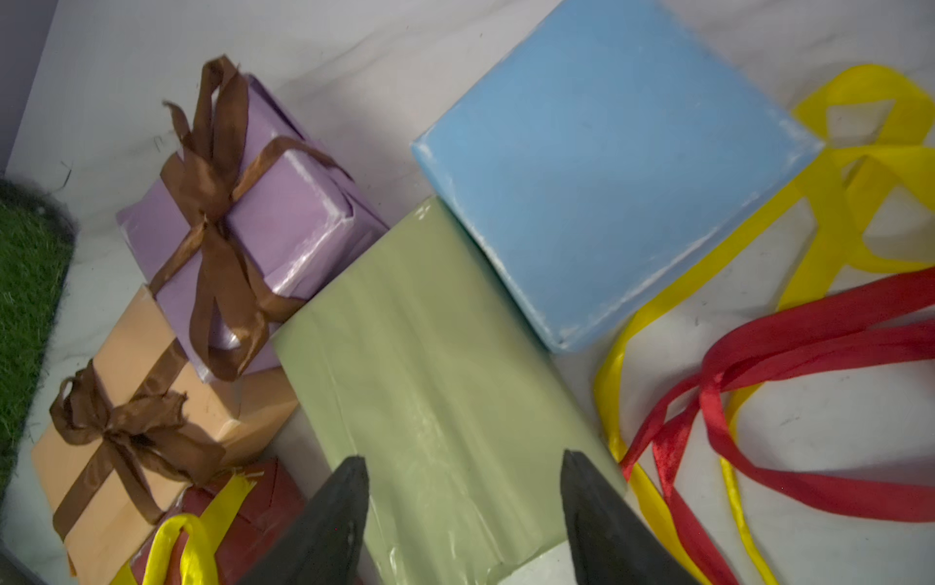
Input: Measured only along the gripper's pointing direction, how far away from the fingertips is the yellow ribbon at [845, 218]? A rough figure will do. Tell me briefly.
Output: The yellow ribbon at [845, 218] is 12 cm ahead.
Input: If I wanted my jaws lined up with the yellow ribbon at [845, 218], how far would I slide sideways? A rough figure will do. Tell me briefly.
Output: Something like 21 cm to the right.
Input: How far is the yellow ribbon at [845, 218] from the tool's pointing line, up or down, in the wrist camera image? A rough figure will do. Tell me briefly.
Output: 4 cm up relative to the gripper axis.
